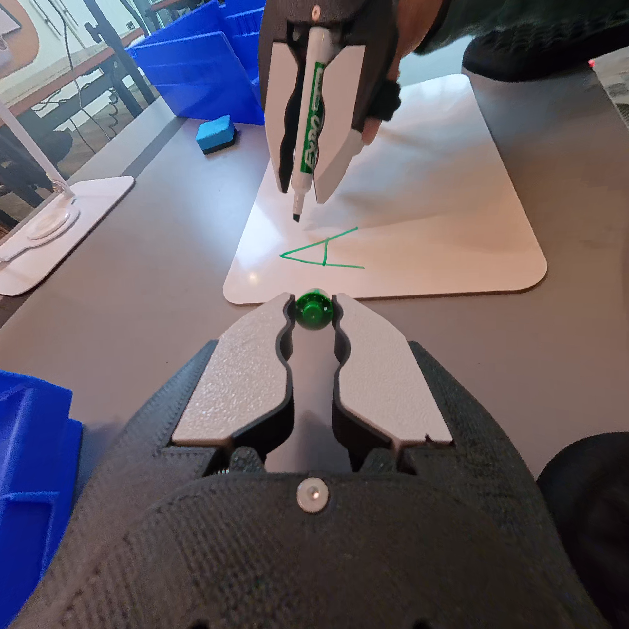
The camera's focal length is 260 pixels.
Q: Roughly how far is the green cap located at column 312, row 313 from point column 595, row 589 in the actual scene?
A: 133 mm
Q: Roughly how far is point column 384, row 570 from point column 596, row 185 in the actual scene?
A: 272 mm
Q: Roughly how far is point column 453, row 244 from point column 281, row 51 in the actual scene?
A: 179 mm
